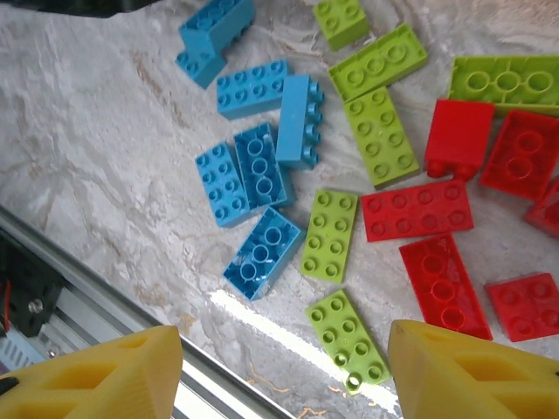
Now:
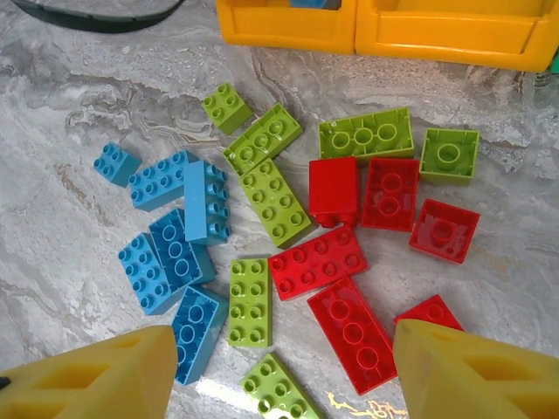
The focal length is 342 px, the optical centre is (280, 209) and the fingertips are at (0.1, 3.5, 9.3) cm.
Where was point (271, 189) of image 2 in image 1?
[381, 122]
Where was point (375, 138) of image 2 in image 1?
[520, 86]
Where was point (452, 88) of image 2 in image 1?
out of view
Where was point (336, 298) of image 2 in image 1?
[431, 252]
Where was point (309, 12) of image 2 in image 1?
out of view
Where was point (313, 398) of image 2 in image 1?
[376, 341]
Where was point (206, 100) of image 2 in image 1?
[320, 5]
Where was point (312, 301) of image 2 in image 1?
[404, 250]
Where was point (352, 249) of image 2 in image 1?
[460, 206]
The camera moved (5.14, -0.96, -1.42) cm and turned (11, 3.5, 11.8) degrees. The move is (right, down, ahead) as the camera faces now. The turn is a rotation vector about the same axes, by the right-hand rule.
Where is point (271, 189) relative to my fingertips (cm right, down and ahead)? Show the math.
Same point in image 1: (381, 122)
Lens distortion: small
Corrected for the turn = (381, 122) rotated by (-11, -3.5, -11.8) degrees = (343, 174)
Shift in x = 343 - 271 = 72 px
Pixels from centre = 343 - 280 = 63 px
Depth = (focal length * move right - pixels from centre * move ahead) / shift = (342 * 5.14 - 63 * (-1.42)) / 72 = (1757.88 - (-89.46)) / 72 = 1847.34 / 72 = 25.7 cm
Right of the camera = (x - centre x) * depth / focal length = (271 - 280) * 25.7 / 342 = -0.7 cm
Down from the camera = (y - centre y) * depth / focal length = (189 - 209) * 25.7 / 342 = -1.5 cm
Offset = (right, down, depth) - fingertips = (-0.7, -1.5, 25.7) - (0.1, 3.5, 9.3) = (-0.8, -5.0, 16.4) cm
Would closing now pinch that exact spot? no
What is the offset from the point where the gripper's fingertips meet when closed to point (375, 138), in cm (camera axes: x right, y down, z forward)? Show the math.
Same point in image 1: (520, 86)
Lens distortion: small
Corrected for the turn = (520, 86) rotated by (-11, -3.5, -11.8) degrees = (457, 119)
Shift in x = 457 - 375 = 82 px
Pixels from centre = 457 - 280 = 177 px
Depth = (focal length * move right - pixels from centre * move ahead) / shift = (342 * 5.14 - 177 * (-1.42)) / 82 = (1757.88 - (-251.34)) / 82 = 2009.22 / 82 = 24.5 cm
Right of the camera = (x - centre x) * depth / focal length = (375 - 280) * 24.5 / 342 = 6.8 cm
Down from the camera = (y - centre y) * depth / focal length = (138 - 209) * 24.5 / 342 = -5.1 cm
Offset = (right, down, depth) - fingertips = (6.8, -5.1, 24.5) - (0.1, 3.5, 9.3) = (6.7, -8.6, 15.2) cm
Would closing now pinch that exact spot? no
